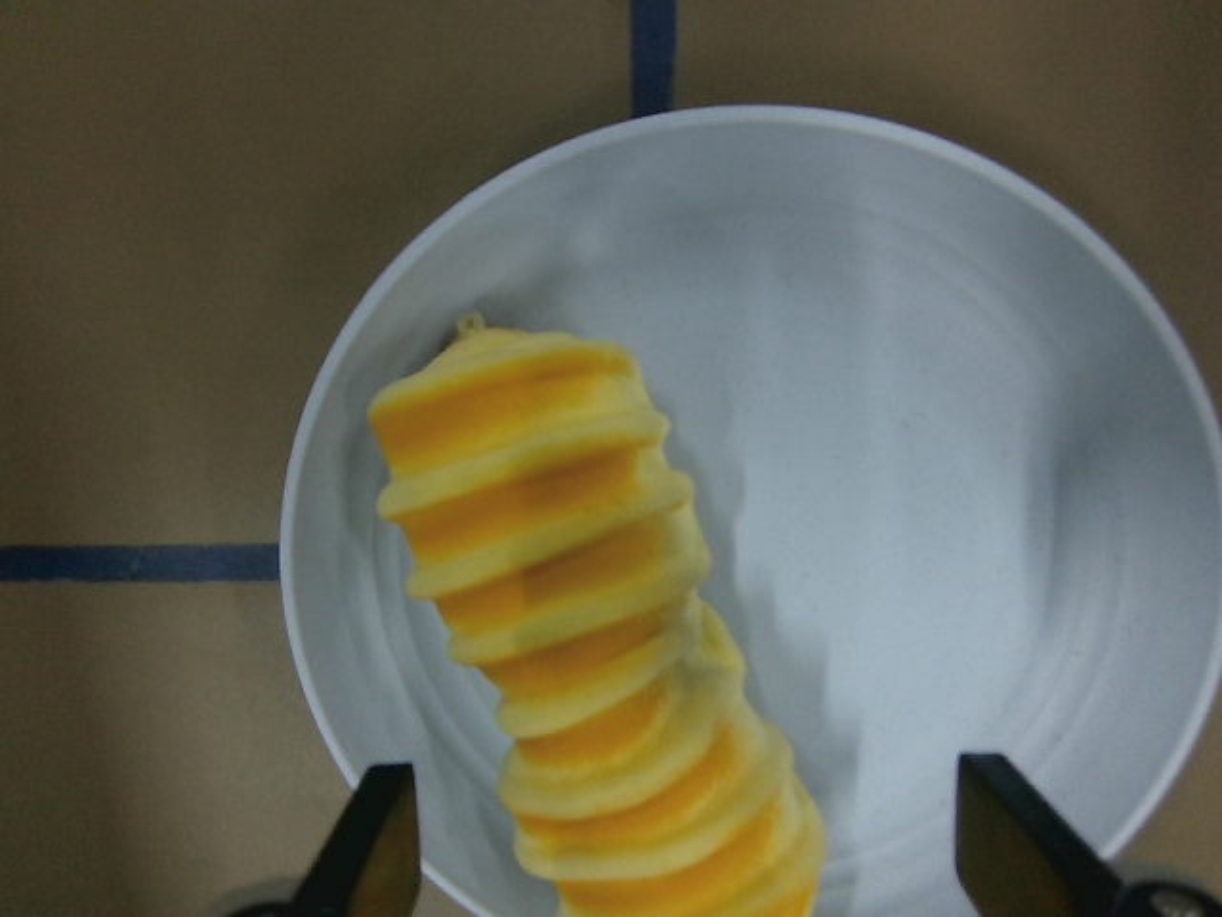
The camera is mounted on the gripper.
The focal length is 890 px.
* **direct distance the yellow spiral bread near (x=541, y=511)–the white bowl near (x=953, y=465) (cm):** 9.7
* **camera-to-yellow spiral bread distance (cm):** 16.9
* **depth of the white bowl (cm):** 20.2
